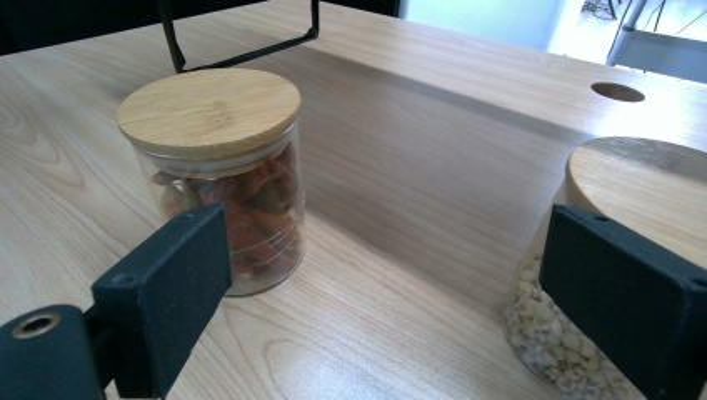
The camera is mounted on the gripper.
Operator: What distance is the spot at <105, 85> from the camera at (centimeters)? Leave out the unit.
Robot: 34.6
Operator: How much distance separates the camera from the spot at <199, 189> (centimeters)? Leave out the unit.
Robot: 13.0
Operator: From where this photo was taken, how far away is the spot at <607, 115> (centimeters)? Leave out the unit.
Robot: 33.4
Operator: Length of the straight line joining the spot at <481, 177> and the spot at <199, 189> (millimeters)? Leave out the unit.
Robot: 190
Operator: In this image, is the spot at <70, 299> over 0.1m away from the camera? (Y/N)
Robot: Y
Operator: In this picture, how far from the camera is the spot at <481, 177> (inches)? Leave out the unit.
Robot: 9.9
